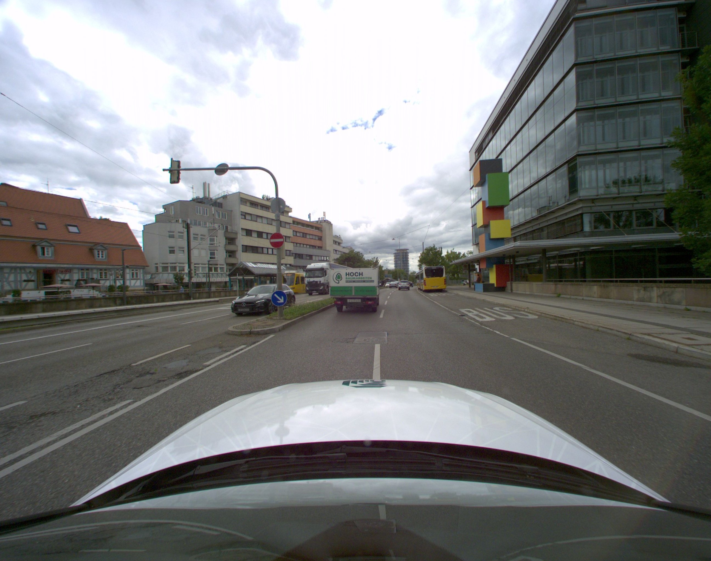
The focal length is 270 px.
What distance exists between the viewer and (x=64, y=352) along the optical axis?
20.5 ft

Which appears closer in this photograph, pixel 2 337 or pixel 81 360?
pixel 81 360

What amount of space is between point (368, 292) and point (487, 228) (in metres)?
18.9

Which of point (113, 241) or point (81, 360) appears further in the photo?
point (113, 241)

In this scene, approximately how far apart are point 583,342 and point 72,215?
65600 mm

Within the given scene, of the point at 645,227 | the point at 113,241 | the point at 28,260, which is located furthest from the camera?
the point at 113,241

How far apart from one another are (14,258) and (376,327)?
42.2 m

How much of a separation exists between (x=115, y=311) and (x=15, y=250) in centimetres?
2476

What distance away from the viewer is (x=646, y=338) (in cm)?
580

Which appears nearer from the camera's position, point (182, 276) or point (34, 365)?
point (34, 365)

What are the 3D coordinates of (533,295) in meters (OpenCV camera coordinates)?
(11.42, 1.08, 17.58)

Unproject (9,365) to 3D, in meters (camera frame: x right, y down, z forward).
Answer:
(-6.95, 1.70, 5.27)

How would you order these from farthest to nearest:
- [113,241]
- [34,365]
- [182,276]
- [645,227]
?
1. [182,276]
2. [113,241]
3. [645,227]
4. [34,365]

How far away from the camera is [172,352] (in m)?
5.97

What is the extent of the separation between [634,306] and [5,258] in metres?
50.6

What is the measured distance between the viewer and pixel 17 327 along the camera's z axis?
10.5 m

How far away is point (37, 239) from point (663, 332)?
50.7 metres

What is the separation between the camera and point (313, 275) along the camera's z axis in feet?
105

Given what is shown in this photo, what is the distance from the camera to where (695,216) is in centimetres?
1043

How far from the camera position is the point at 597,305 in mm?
11055

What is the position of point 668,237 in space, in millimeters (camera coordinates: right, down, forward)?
(17918, -2401, 15449)

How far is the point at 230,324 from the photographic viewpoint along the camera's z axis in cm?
988

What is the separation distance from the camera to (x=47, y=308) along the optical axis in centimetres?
1520
